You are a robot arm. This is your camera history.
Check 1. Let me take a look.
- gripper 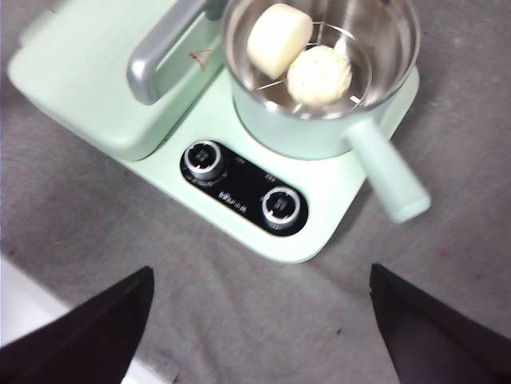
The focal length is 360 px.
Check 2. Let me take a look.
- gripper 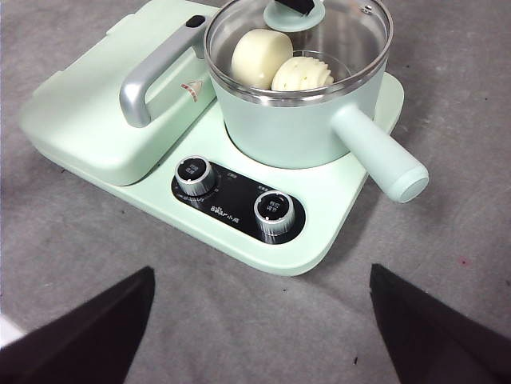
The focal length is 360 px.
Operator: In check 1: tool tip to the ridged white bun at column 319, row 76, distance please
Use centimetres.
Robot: 22 cm
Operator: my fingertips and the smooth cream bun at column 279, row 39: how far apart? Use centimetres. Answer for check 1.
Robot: 23 cm
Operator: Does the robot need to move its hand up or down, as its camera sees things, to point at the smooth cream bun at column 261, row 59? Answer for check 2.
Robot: Up
